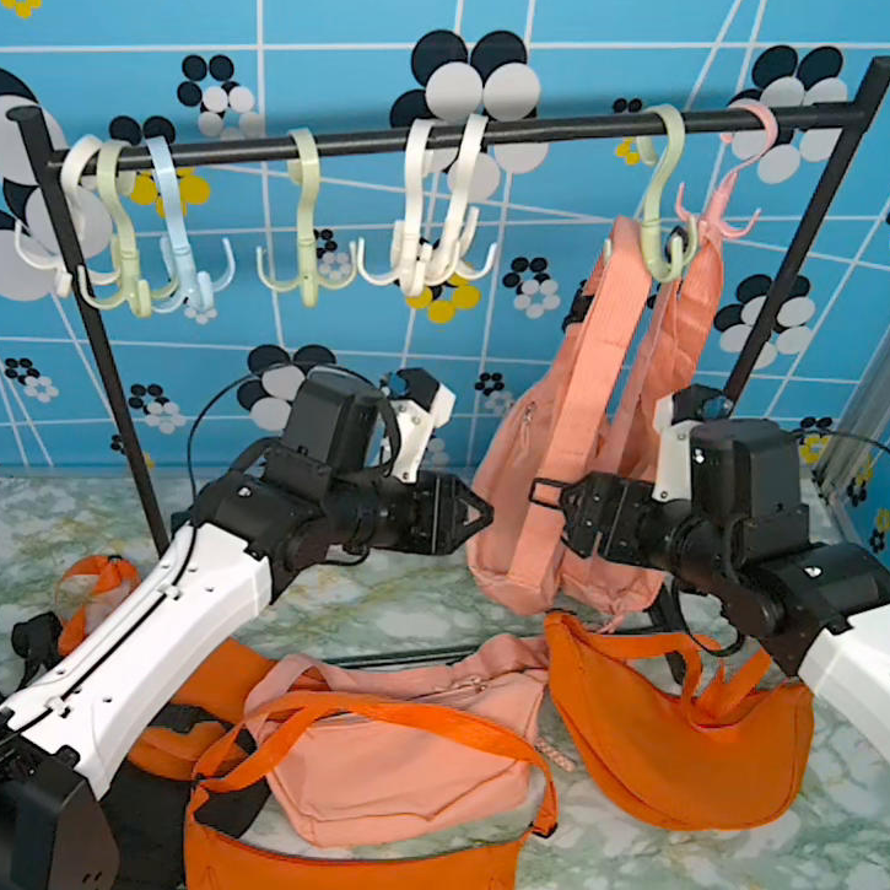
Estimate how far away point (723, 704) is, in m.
0.971
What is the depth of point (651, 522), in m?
0.700
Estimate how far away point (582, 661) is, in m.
0.939
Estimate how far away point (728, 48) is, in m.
0.866
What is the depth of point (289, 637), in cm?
106.3
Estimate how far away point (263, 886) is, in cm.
86.7
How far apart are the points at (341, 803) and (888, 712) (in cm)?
53.5
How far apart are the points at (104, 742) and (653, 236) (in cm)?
56.6
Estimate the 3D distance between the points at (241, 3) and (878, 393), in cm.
87.5
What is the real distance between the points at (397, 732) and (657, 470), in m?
0.384
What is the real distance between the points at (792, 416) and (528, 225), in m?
0.477
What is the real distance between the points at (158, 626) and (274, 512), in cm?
11.3
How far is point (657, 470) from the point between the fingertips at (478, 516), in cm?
15.7
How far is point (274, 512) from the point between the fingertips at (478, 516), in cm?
25.8
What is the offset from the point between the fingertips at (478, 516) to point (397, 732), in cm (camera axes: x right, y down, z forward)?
-6.3, 21.7, 13.6
